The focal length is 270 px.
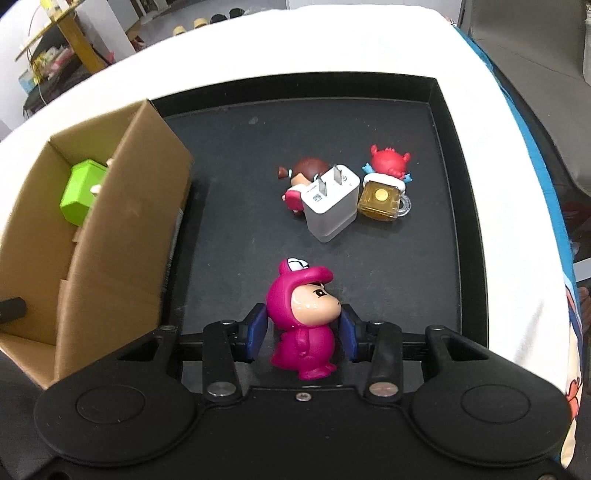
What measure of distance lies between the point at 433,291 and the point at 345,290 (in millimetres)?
67

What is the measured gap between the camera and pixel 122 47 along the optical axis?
1.096m

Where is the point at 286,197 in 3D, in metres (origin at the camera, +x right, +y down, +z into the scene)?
(-0.013, -0.037, 0.205)

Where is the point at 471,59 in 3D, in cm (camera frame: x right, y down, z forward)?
(24.8, -27.6, 27.8)

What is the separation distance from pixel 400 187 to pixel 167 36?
2.171 metres

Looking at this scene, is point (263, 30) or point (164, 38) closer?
point (263, 30)

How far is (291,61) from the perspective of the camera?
1.039ft

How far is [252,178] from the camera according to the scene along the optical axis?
242mm

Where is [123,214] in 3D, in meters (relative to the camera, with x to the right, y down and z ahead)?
(-0.118, -0.020, 0.151)

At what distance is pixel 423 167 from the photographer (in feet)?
0.740

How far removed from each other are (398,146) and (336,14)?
1.169ft

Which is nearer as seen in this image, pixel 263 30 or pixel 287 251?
pixel 287 251

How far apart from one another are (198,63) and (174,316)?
395 millimetres

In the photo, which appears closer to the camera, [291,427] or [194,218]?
[291,427]

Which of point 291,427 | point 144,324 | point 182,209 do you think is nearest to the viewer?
point 291,427

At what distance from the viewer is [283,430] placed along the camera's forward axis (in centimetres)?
4.5

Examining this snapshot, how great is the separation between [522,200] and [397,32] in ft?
1.077

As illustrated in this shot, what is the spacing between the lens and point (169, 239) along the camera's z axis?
200 mm

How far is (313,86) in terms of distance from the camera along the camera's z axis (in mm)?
261

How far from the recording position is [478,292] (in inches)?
6.50

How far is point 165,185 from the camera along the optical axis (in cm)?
19.2

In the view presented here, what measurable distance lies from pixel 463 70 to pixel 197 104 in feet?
1.149

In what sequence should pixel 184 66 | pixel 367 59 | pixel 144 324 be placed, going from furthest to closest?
pixel 184 66 > pixel 367 59 > pixel 144 324
